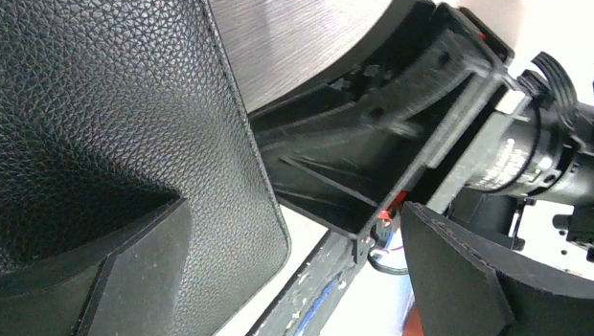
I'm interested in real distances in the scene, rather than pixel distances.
So how far is point (186, 242) from point (459, 25)? Roughly is fine.
roughly 136 millimetres

I need to know which of point (575, 228) and point (160, 272) is farther from the camera.
point (575, 228)

What's the spatial distance between point (263, 117) and point (465, 200)? Roughly is fine.
roughly 297 millimetres

Tell me the distance from the camera to point (214, 189). Roughly is fine.
roughly 156 millimetres

Camera distance of point (263, 117)? Roughly is fine.
roughly 205 millimetres

Work out how far point (465, 200) is from the camera's viewpoint. Roughly is fine.
roughly 425 millimetres

